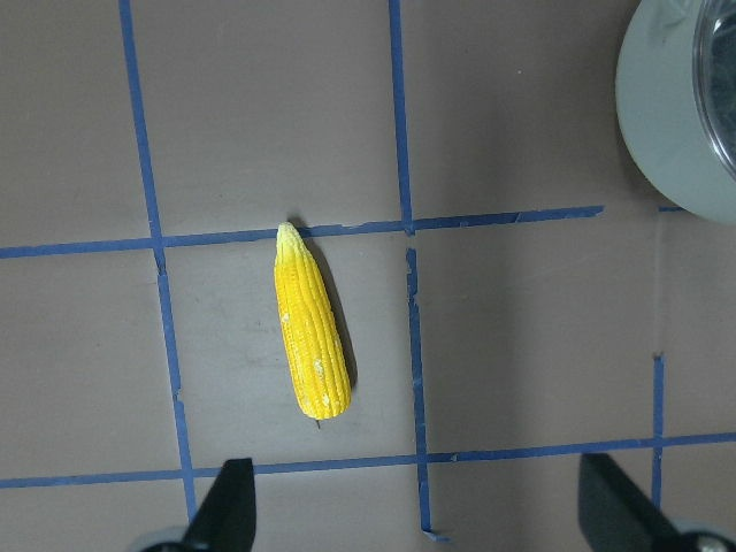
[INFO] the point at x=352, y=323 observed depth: 52.2cm.
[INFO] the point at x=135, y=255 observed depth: 50.9cm.
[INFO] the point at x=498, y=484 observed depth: 54.9cm.
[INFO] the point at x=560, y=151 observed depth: 49.2cm.
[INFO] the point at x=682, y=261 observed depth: 51.0cm.
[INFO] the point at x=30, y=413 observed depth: 53.5cm.
